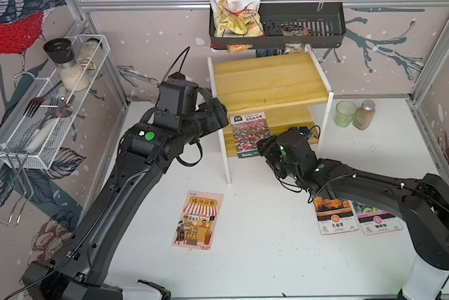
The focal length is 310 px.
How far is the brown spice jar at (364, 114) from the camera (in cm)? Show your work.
Endpoints: (357, 128), (371, 100)
Real span ≈ 11.4 cm
Apparent span = √((371 − 357)² + (128 − 100)²) = 31 px
Distance from the camera = focal length × real span / apparent span = 310 × 11.4 / 31 = 114.0 cm
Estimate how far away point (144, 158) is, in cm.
47.2
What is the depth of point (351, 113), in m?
1.123
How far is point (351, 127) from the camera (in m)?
1.141
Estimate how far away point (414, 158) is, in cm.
105.4
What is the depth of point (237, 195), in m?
0.966
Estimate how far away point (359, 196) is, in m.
0.585
